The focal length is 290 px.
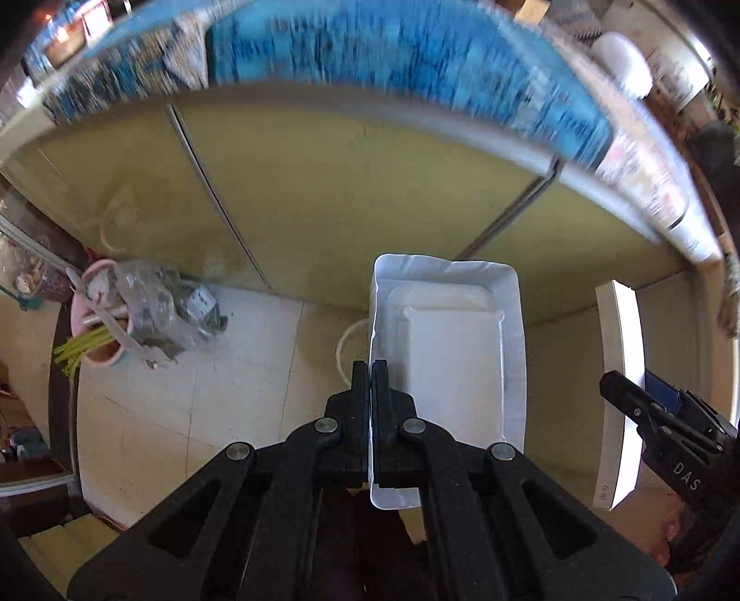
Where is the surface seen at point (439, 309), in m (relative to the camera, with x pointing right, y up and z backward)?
(0.030, -0.005, -0.121)

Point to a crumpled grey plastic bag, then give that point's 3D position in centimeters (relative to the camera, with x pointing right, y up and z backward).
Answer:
(157, 310), at (-54.4, -3.1, -57.9)

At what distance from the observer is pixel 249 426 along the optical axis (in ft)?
2.299

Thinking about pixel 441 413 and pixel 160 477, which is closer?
pixel 441 413

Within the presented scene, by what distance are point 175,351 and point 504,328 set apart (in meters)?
0.879

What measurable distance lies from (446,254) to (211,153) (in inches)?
12.73

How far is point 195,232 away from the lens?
426mm

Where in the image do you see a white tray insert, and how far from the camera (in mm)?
(456, 356), 115 mm

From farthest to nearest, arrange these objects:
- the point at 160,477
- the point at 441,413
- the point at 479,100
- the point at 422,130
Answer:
1. the point at 160,477
2. the point at 422,130
3. the point at 479,100
4. the point at 441,413

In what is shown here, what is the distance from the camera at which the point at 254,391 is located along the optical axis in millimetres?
731

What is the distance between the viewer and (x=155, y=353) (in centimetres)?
65.6

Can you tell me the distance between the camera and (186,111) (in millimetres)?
169

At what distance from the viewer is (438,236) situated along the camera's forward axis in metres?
0.347

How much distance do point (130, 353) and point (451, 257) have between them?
0.985 meters

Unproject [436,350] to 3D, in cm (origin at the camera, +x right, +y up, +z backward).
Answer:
(2.7, -2.2, -11.5)

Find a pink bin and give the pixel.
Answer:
(100,324)

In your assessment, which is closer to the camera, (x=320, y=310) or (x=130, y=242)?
(x=130, y=242)

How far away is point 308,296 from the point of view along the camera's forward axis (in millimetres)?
742

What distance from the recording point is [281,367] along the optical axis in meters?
0.762

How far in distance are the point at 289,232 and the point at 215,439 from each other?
0.674 m
